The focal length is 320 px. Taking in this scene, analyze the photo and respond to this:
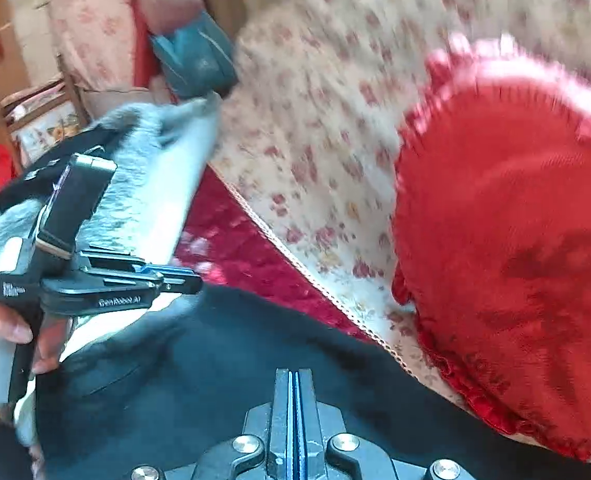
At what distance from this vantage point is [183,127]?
0.51 m

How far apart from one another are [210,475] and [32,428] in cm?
30.1

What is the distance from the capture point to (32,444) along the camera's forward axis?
185 mm

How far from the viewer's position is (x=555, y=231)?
165 millimetres

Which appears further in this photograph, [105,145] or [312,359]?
[105,145]

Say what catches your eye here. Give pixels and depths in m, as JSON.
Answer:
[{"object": "red round ruffled cushion", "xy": [558, 261], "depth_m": 0.164}, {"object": "pants", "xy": [229, 371], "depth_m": 0.249}, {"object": "grey-white furry blanket", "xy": [136, 187], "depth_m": 0.389}]

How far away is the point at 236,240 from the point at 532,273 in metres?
0.33

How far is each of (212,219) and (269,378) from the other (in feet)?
0.82

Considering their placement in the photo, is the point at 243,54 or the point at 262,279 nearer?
the point at 262,279

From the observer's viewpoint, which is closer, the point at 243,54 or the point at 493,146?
the point at 493,146

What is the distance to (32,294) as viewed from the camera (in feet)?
0.49

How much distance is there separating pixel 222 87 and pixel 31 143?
0.85m

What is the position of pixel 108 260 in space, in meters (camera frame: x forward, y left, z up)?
(0.242, 0.160, -0.012)

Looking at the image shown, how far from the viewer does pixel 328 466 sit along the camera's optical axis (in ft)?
0.22

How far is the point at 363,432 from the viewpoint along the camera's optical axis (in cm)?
19.3

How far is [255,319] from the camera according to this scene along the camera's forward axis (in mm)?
290

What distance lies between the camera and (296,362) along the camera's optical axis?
9.61 inches

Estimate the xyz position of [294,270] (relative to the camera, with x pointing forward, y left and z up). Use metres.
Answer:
(0.367, 0.001, -0.035)
